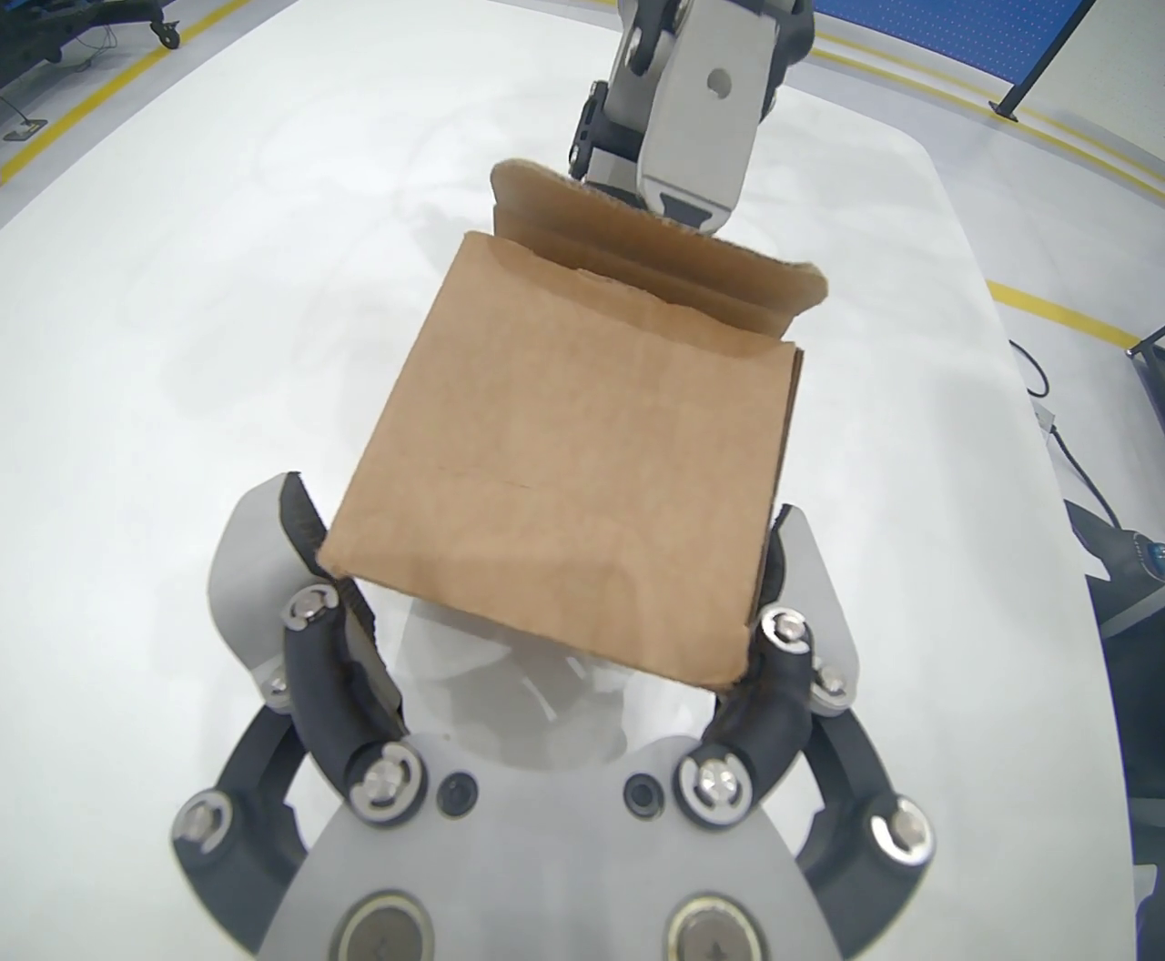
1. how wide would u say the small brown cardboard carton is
86 millimeters
